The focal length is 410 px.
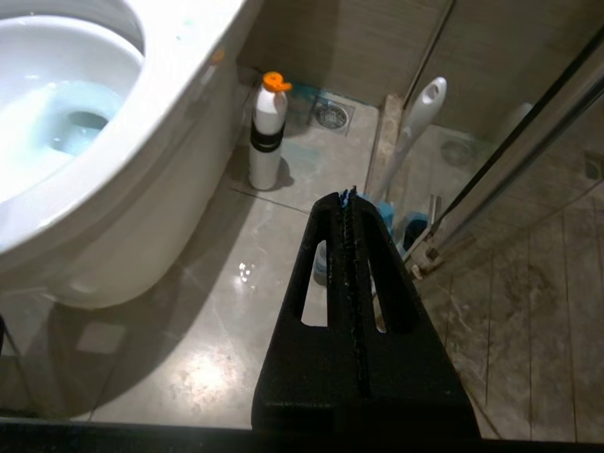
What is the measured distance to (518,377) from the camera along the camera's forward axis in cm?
73.2

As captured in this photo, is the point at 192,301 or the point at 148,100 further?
the point at 192,301

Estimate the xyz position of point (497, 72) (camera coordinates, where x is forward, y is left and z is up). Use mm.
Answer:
(853, -411, 325)

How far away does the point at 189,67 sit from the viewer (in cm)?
44.6

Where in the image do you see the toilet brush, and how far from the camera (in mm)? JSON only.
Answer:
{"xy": [417, 123], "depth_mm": 459}

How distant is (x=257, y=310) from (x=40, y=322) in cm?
36.7

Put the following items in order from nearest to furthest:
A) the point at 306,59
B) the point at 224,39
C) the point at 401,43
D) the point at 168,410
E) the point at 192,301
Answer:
the point at 224,39 < the point at 168,410 < the point at 192,301 < the point at 401,43 < the point at 306,59

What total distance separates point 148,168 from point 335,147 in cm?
57.9

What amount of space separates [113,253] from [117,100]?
0.721 ft

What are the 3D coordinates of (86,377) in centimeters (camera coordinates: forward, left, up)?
(65.5, 34.9, -24.4)

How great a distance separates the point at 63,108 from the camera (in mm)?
601

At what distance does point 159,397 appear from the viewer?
655 mm

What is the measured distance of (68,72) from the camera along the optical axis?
1.894ft

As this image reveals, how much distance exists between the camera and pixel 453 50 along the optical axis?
81.9 cm

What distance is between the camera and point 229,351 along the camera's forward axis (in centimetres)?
70.5

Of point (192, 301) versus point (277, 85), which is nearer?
point (277, 85)

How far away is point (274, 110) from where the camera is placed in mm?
673

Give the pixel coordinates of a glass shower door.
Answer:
[528,144]

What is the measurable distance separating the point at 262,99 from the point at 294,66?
0.380 metres
